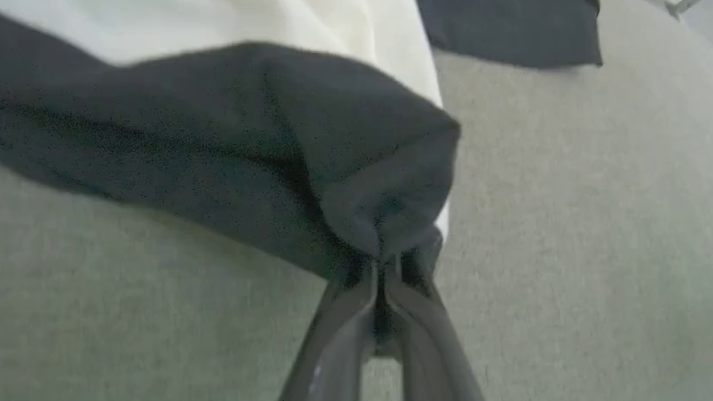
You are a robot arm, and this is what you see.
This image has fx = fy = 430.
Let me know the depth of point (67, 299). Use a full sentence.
The distance between the lens and point (67, 299) is 11.9 cm.
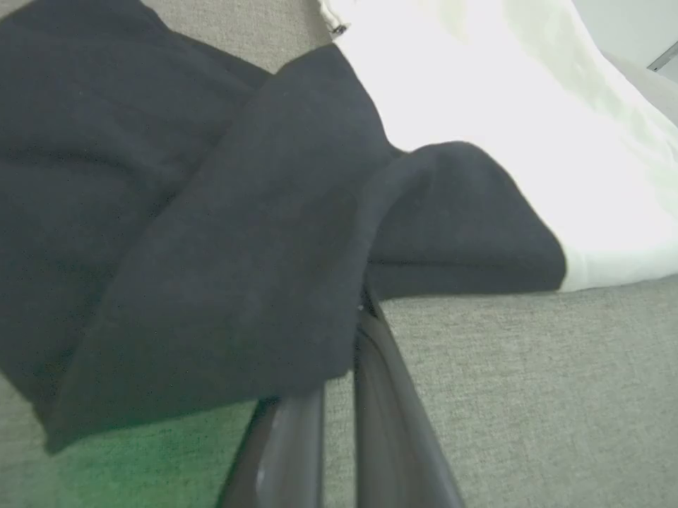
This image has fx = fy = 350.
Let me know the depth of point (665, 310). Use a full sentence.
The distance between the lens and point (665, 310) is 19.6 cm.
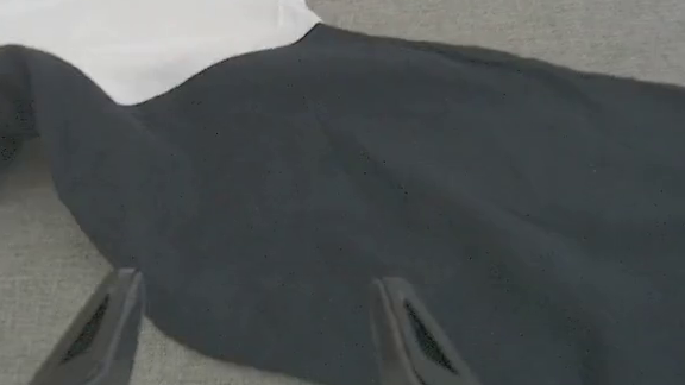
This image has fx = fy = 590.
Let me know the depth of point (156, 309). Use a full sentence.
The distance between the lens and point (156, 309) is 16.2 cm.
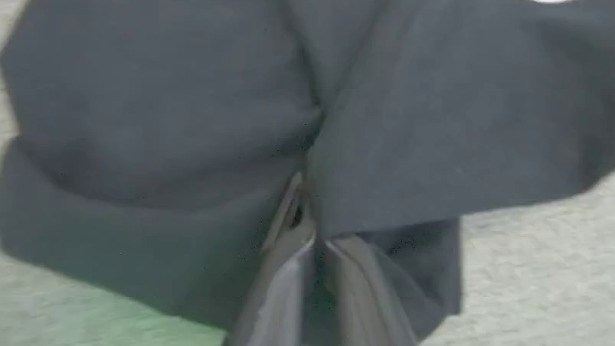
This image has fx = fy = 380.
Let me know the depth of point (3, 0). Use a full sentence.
The distance between the lens and point (3, 0) is 13.0 cm.
